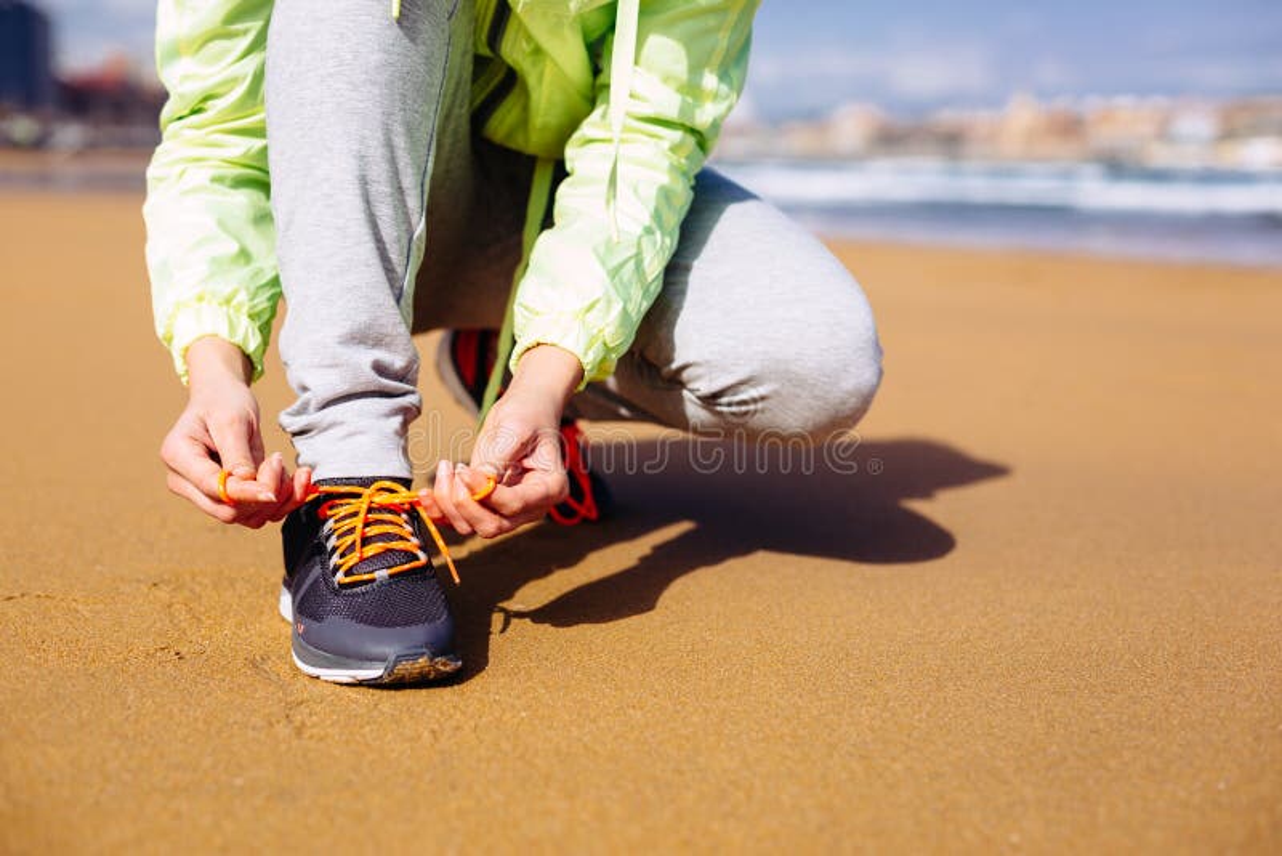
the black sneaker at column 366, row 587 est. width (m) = 0.105
